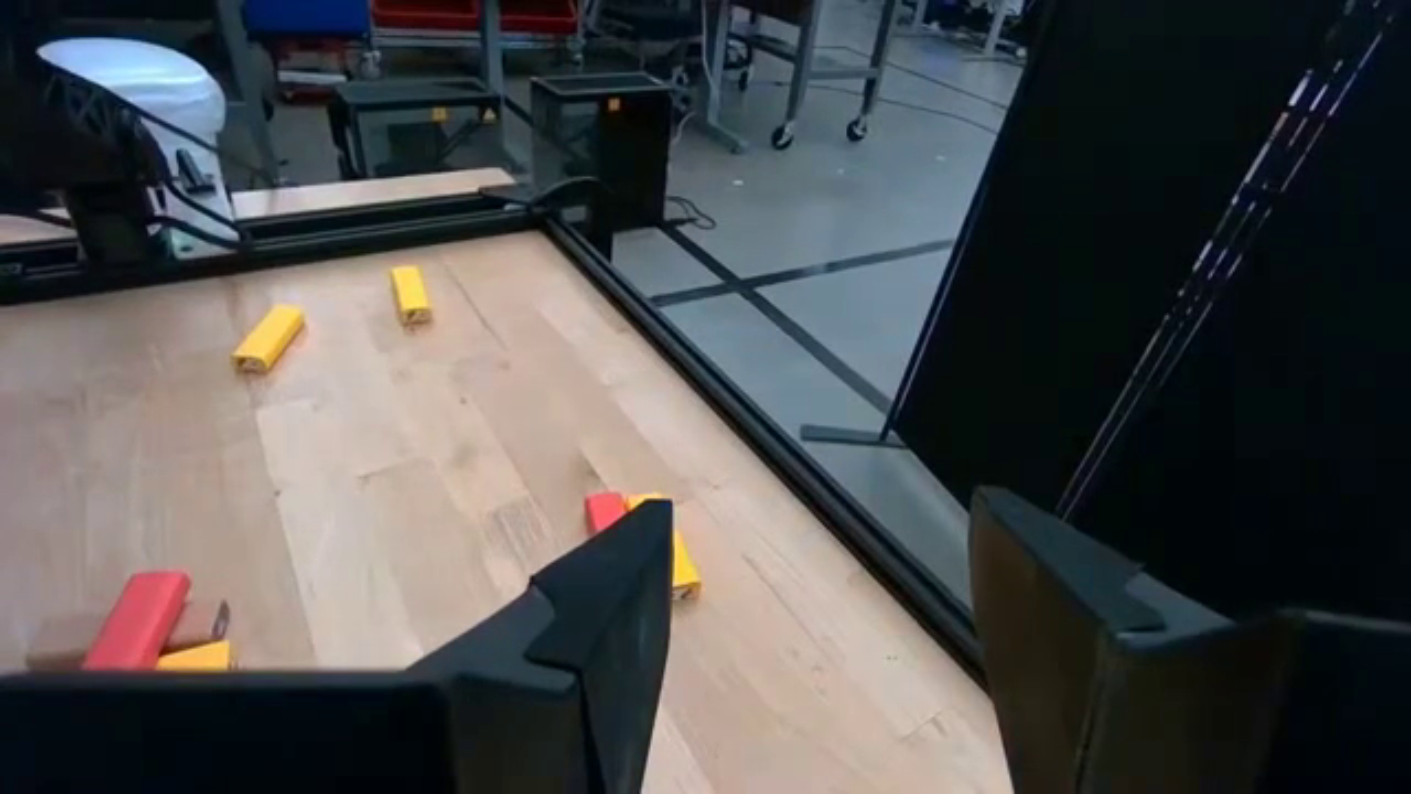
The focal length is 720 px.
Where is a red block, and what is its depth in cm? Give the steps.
Position in the image: (148, 605)
Endpoints: (113, 610), (166, 637)
Size in the image = sqrt((166 - 113)^2 + (637 - 610)^2) = 59 px
Real size: about 2.8 cm
Distance from the camera = focal length * real size / size in the image = 720 * 2.8 / 59 = 34.2 cm
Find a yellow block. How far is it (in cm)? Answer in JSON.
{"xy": [256, 353], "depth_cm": 52.1}
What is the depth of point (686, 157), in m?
3.411
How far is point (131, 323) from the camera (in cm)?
55.5
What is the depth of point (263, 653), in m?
0.354
